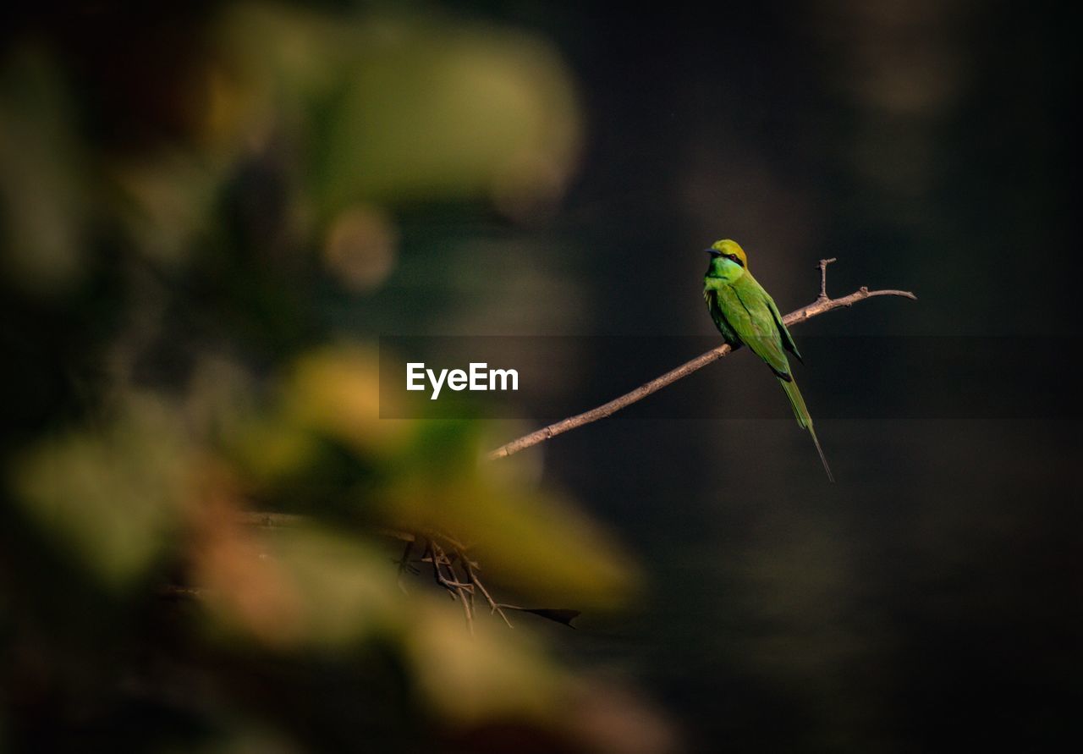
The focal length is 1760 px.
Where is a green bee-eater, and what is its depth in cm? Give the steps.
Pixel: (753, 323)
Endpoints: (711, 244), (832, 481)
Size in pixels = √((832 − 711)² + (481 − 244)²) = 266 px
Actual size ≈ 22.6 cm
Distance from the camera = focal length × actual size / size in pixels = 1760 × 22.6 / 266 = 149.5 cm
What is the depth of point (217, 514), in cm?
61.3
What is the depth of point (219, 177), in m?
0.620
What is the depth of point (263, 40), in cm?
61.9
